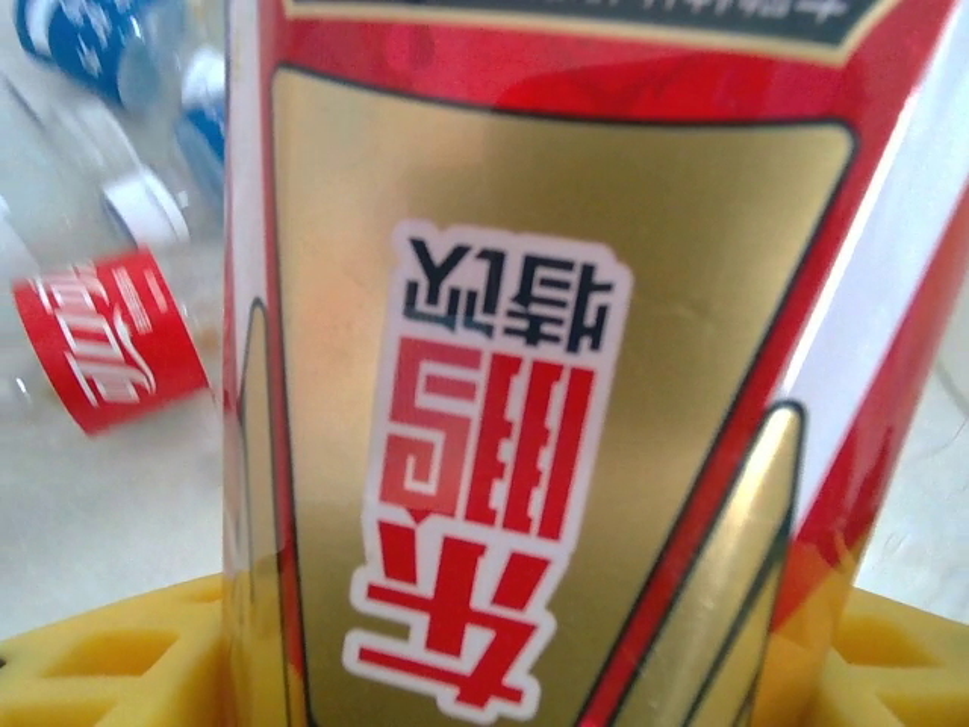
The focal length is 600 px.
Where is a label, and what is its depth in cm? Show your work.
Position in the image: (109, 333)
Edges: (78, 265), (143, 414)
Apparent size = √((143 - 78)² + (414 - 265)²) = 163 px
Physical size ≈ 5.7 cm
Distance from the camera = focal length × physical size / apparent size = 600 × 5.7 / 163 = 21.0 cm
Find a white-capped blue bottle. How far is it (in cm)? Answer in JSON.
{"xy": [118, 46], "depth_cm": 26.2}
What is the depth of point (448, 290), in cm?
5.0
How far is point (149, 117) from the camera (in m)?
0.298
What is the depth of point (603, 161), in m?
0.046
